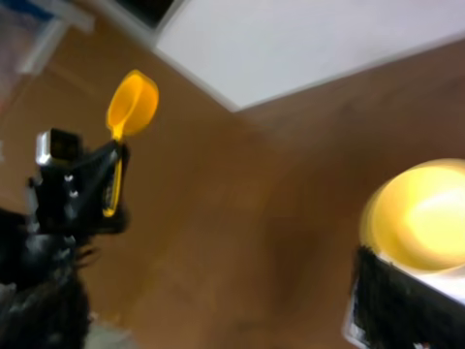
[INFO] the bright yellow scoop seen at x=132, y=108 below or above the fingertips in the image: above
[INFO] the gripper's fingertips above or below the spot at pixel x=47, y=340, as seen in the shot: above
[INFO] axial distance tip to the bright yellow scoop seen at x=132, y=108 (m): 0.240
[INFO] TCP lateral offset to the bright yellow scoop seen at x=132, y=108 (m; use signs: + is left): 0.078
